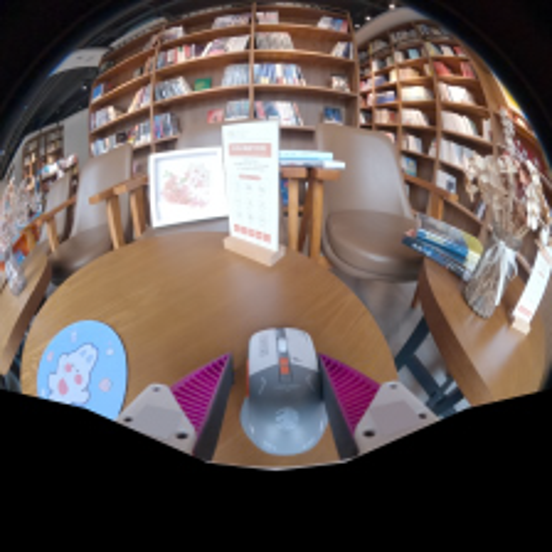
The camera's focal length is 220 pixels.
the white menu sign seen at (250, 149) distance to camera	26.6 cm
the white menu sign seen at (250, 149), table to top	20.5 cm
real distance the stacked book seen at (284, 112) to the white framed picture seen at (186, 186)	121.4 cm
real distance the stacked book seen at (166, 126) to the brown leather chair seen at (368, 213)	174.4 cm
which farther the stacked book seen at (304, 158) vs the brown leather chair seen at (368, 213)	the brown leather chair
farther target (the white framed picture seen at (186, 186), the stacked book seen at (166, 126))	the stacked book
